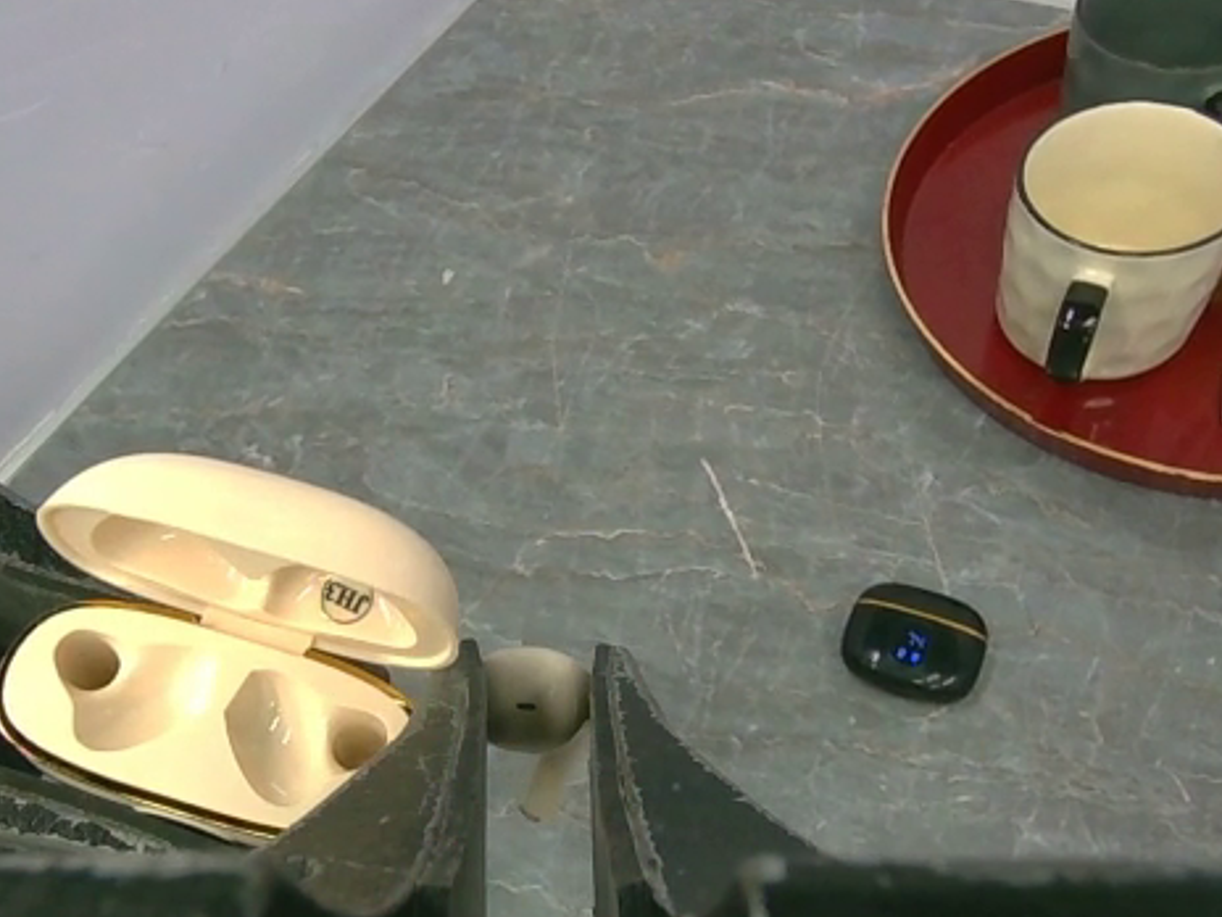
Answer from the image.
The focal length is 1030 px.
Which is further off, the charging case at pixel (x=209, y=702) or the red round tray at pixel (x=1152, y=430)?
The red round tray.
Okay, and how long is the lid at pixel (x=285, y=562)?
~5.0 centimetres.
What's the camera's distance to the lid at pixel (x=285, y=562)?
~12.0 centimetres.
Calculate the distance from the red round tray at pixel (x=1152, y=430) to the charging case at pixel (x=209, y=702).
~44.2 centimetres.
